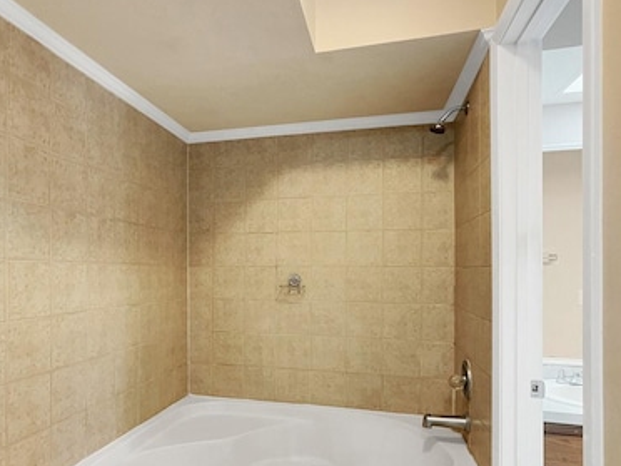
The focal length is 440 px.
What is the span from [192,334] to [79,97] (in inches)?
57.3

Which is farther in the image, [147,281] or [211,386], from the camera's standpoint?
[211,386]

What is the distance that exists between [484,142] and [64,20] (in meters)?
1.57

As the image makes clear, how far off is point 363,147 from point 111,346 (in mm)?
1679

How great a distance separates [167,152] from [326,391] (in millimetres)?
1603

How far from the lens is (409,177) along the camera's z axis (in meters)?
2.51

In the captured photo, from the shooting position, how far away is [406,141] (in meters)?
2.55

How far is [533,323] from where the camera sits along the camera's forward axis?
1.58m

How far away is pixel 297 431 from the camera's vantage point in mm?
2266

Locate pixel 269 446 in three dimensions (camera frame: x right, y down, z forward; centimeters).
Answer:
(-22, 113, 219)

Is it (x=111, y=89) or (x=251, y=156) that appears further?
(x=251, y=156)

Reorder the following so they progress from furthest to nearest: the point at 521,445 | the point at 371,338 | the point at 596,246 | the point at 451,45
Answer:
1. the point at 371,338
2. the point at 451,45
3. the point at 521,445
4. the point at 596,246

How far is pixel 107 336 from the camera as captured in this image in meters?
1.76

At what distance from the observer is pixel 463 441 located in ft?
6.82

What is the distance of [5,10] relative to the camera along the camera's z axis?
52.8 inches

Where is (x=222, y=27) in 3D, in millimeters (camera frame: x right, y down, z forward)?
(-319, -698, 1593)

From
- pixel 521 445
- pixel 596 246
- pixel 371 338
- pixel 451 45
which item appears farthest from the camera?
pixel 371 338

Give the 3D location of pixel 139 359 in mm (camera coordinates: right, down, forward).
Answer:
(-847, 625, 2008)

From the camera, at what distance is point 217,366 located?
2.53 meters

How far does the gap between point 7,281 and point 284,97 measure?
1.49 meters

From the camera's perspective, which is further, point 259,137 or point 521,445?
point 259,137

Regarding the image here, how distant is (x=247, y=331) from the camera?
2.53 meters

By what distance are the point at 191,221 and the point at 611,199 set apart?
7.22ft
